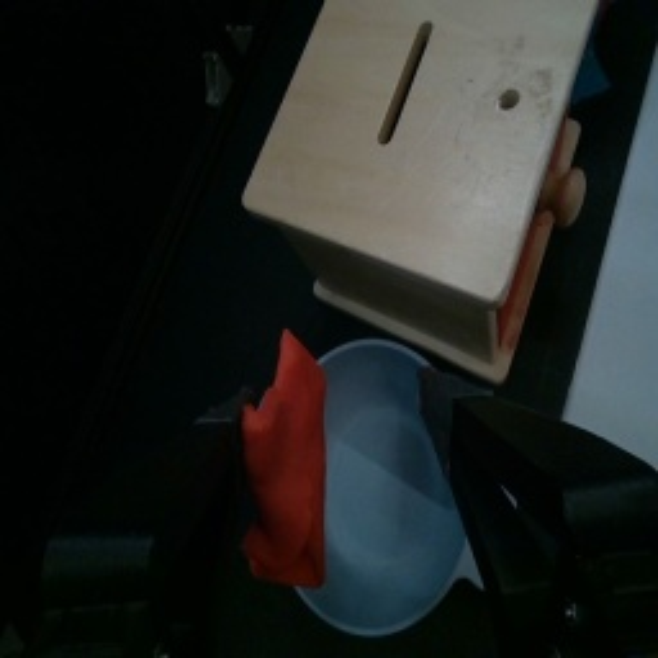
- I'd like to know which is nearer the camera: the point at [528, 607] or the point at [201, 188].
- the point at [528, 607]
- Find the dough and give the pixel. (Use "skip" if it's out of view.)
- skip
- is the point at [376, 559] behind the point at [268, 26] depth-wise
- no
